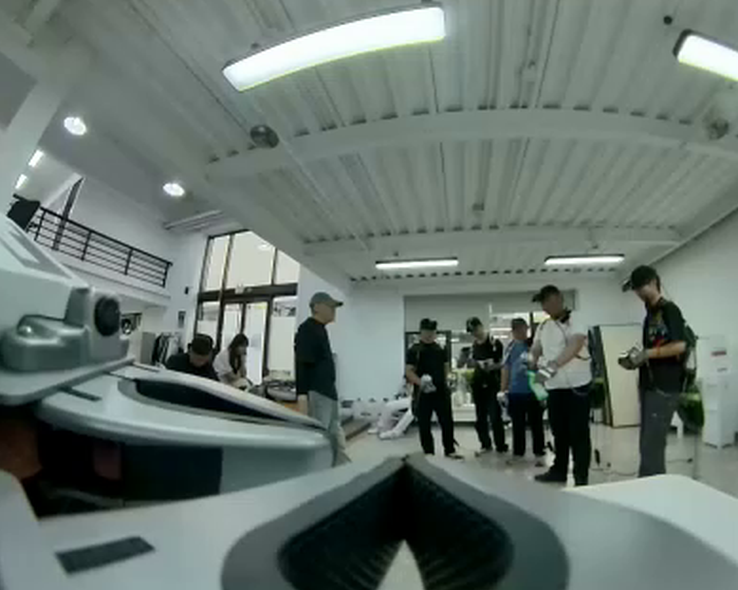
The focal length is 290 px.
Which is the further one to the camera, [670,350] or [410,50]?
[410,50]

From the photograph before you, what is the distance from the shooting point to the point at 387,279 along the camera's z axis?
18.954 ft

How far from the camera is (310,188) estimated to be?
118.78 inches

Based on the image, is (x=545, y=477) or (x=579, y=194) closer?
(x=545, y=477)

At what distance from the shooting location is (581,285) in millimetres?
4542

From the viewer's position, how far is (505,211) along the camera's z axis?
3179 millimetres

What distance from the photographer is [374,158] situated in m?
2.535

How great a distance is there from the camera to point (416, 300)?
5624 mm

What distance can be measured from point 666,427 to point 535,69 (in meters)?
2.438

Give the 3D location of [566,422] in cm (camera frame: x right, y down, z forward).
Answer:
(171.1, 111.1, 201.8)

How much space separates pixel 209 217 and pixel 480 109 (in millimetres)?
7444

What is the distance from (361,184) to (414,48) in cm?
155.1

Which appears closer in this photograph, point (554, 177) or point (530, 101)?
point (530, 101)

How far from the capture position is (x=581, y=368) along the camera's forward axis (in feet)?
6.362

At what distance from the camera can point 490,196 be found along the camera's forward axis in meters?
2.912

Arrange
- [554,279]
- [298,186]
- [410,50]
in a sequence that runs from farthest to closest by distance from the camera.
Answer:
[554,279] > [298,186] > [410,50]

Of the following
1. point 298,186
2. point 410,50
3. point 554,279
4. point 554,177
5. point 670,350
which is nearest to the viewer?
point 670,350

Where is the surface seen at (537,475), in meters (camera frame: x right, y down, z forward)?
(1.595, 1.742, 2.171)

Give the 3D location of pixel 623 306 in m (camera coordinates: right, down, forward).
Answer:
(4.680, 0.144, 4.123)

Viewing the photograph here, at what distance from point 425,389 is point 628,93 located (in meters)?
3.241

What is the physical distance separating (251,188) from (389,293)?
132.35 inches

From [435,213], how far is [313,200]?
1.450m

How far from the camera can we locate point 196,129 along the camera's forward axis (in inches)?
85.11
